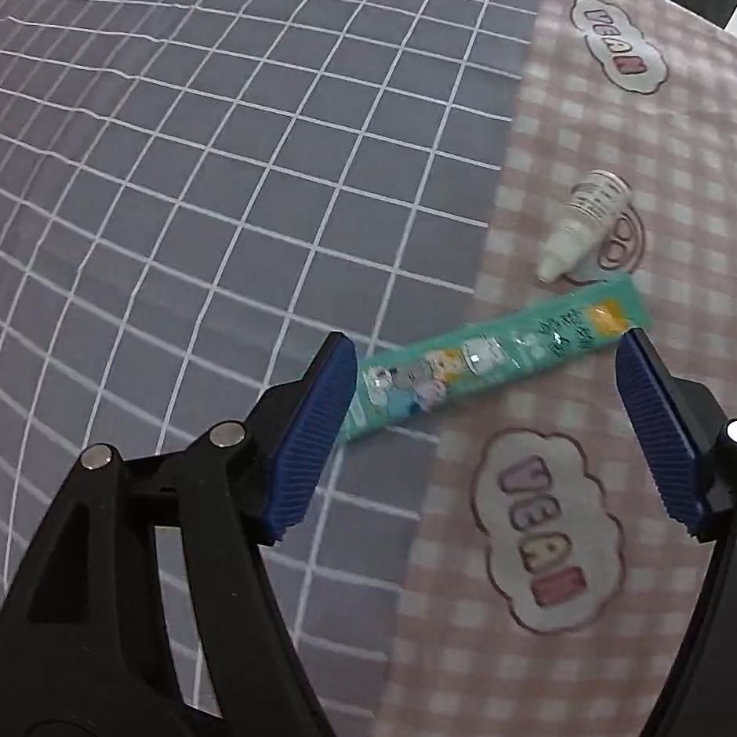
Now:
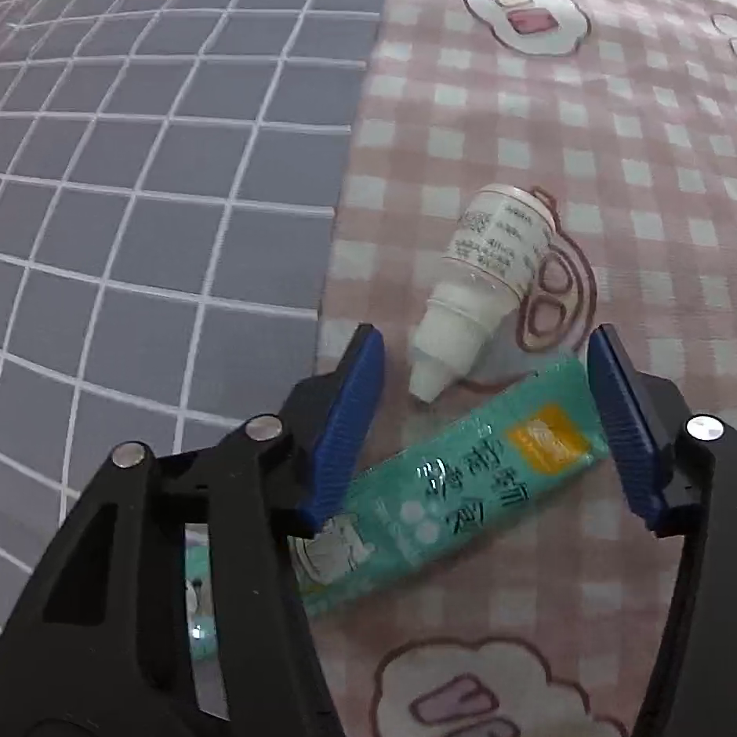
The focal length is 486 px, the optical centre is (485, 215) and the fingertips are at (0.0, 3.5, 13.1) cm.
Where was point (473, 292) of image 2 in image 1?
[583, 225]
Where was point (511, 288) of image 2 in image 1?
[603, 227]
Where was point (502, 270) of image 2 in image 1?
[600, 215]
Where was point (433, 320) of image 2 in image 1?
[558, 236]
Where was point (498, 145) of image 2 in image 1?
[599, 146]
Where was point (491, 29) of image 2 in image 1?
[602, 66]
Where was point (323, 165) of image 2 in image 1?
[492, 140]
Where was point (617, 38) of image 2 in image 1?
[685, 85]
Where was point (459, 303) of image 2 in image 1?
[574, 230]
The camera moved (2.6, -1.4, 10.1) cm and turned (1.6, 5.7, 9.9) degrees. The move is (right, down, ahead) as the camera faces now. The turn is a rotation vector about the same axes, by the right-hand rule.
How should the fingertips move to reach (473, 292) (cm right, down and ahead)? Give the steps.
Same point in image 1: (583, 225)
Lens distortion: small
With the camera's turn undone = (583, 225) rotated by (-1.6, -5.7, -9.9) degrees = (535, 226)
Disparity in y = 226 - 292 = -66 px
Pixels from centre = 226 - 215 = 11 px
Depth = (focal length * move down - pixels from centre * move ahead) / disparity = (486 * (-1.4) - 11 * 10.1) / (-66) = (-680.4 - 111.1) / (-66) = -791.5 / (-66) = 12.0 cm
Right of the camera = (x - centre x) * depth / focal length = (473 - 485) * 12.0 / 486 = -0.3 cm
Down from the camera = (y - centre y) * depth / focal length = (292 - 215) * 12.0 / 486 = 1.9 cm
From the fingertips = (right, down, depth) - fingertips = (-0.3, 1.9, 12.0) - (0.0, 3.5, 13.1) = (-0.3, -1.6, -1.1) cm
Would closing now pinch that exact spot? maybe
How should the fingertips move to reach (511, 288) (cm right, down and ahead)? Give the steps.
Same point in image 1: (603, 227)
Lens distortion: small
With the camera's turn undone = (603, 227) rotated by (-1.6, -5.7, -9.9) degrees = (555, 224)
Disparity in y = 224 - 288 = -64 px
Pixels from centre = 224 - 215 = 9 px
Depth = (focal length * move down - pixels from centre * move ahead) / disparity = (486 * (-1.4) - 9 * 10.1) / (-64) = (-680.4 - 90.9) / (-64) = -771.3 / (-64) = 12.1 cm
Right of the camera = (x - centre x) * depth / focal length = (511 - 485) * 12.1 / 486 = 0.6 cm
Down from the camera = (y - centre y) * depth / focal length = (288 - 215) * 12.1 / 486 = 1.8 cm
From the fingertips = (right, down, depth) - fingertips = (0.6, 1.8, 12.1) - (0.0, 3.5, 13.1) = (0.6, -1.7, -1.0) cm
Would closing now pinch that exact spot? no
